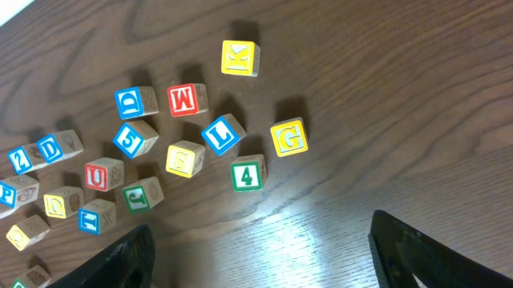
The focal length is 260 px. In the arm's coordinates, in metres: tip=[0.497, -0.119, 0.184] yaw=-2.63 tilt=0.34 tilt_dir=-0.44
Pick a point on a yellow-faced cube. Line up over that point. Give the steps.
Yellow-faced cube: at (287, 130)
Going straight down, the gripper lands at: (289, 155)
Gap right in the picture ≈ -0.002 m
Gap up in the picture ≈ 0.023 m
Picture right, in the arm's axes = (cos(yaw), sin(yaw)) = (cos(-2.63), sin(-2.63)) = (-0.872, -0.490)
Picture up, in the arm's axes = (-sin(yaw), cos(yaw)) = (0.490, -0.872)
Move = gap right × picture right + gap up × picture up = -0.002 × (-0.872, -0.490) + 0.023 × (0.490, -0.872) = (0.013, -0.019) m
New position = tip + move = (0.497, -0.119) + (0.013, -0.019) = (0.510, -0.138) m
Distance to move = √(0.013² + (-0.019)²) = 0.023 m
Lined up before moving (within 0.02 m)? 0.023 ≥ 0.02, so no
